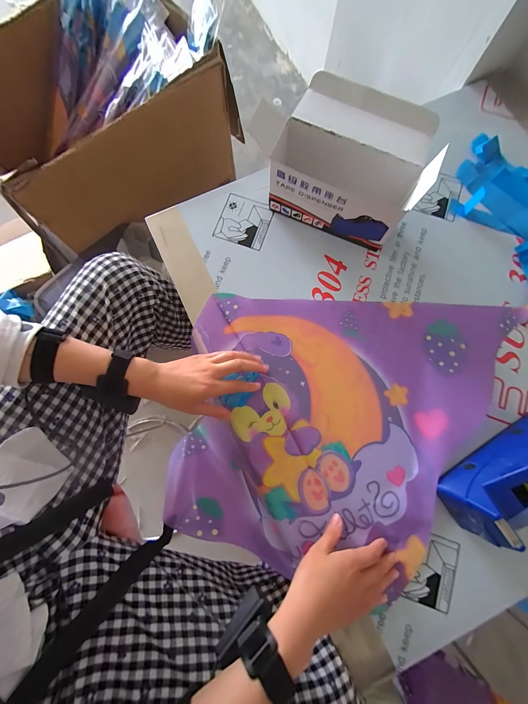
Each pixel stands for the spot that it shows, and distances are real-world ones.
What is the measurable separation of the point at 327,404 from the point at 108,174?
71.2cm

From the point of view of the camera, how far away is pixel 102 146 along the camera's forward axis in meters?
0.57

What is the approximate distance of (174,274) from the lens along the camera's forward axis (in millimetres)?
453

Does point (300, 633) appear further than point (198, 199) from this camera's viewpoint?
No

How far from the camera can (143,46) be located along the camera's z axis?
646mm

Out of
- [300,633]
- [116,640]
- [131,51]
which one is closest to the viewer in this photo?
[300,633]

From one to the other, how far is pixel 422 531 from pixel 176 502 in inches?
15.31

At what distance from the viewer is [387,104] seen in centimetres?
38.0

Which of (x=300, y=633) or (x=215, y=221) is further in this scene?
(x=215, y=221)

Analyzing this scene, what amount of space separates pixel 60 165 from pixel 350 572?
0.91 metres

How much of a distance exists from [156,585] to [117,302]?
0.39m

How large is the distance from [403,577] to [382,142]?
0.65 meters

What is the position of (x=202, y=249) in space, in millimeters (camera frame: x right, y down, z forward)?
(-109, -182, 459)

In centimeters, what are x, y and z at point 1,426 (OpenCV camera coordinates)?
(-32.7, 9.3, 32.3)

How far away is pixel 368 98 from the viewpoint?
0.38 meters

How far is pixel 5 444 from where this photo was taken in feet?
1.04

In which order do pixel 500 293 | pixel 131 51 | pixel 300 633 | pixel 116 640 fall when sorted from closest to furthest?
1. pixel 300 633
2. pixel 116 640
3. pixel 500 293
4. pixel 131 51

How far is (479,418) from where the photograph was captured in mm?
403

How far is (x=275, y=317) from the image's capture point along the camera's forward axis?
0.43 metres

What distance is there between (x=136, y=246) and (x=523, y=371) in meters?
0.94

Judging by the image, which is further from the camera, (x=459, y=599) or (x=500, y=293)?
(x=500, y=293)

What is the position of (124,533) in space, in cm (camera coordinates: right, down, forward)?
(-21.5, 27.9, 39.7)

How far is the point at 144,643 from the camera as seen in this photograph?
0.30 m
